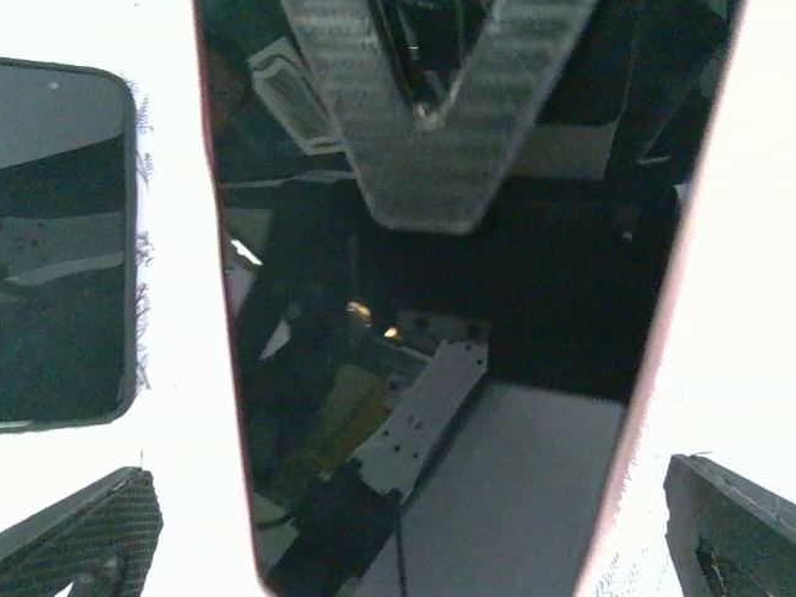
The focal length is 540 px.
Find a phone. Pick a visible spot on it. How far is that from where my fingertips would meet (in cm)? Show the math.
Where the fingertips would meet: at (416, 493), depth ≈ 9.5 cm
Phone: at (20, 301), depth ≈ 20.7 cm
Forward = object depth - fingertip depth = 20.7 - 9.5 = 11.2 cm
Right of the fingertips ≈ -15.3 cm
Down from the fingertips ≈ -3.5 cm
Distance = sqrt(forward^2 + right^2 + down^2) = sqrt(11.2^2 + (-15.3)^2 + (-3.5)^2) = 19.3 cm
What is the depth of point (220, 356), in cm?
23.8
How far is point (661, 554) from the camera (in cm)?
30.2
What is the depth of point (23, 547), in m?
0.06
